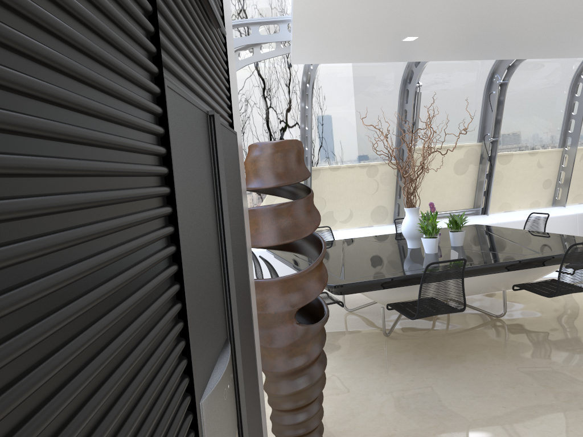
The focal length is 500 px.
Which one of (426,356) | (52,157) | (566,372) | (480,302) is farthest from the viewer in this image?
(480,302)

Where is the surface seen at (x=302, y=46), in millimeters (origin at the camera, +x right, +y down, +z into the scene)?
(111, -1713, 5040)

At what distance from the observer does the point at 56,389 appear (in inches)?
15.7

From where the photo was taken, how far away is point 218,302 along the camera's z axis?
3.79 feet

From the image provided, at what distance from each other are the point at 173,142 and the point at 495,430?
2994 millimetres

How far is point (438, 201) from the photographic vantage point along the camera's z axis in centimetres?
830

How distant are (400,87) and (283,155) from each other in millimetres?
5321

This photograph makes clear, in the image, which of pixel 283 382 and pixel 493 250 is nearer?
pixel 283 382

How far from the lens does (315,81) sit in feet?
23.2

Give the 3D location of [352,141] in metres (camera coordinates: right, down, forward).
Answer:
(0.92, -1.16, 7.60)

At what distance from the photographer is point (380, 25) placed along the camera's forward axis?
14.8 feet

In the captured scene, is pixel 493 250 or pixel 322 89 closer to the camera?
pixel 493 250

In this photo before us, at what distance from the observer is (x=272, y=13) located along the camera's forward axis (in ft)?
16.5

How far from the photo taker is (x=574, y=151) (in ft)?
27.6

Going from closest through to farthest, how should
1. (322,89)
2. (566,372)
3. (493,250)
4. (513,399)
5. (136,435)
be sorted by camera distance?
1. (136,435)
2. (513,399)
3. (566,372)
4. (493,250)
5. (322,89)

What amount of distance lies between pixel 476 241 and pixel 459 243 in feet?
1.13

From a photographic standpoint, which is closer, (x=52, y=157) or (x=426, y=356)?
(x=52, y=157)

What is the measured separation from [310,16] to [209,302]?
3554mm

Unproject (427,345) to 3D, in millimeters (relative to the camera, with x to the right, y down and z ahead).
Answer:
(1238, 1155, 4584)

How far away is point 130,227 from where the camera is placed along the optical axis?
0.60m

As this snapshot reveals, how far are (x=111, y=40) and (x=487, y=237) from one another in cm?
571

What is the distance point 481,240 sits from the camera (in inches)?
217

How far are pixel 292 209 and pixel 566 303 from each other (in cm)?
427
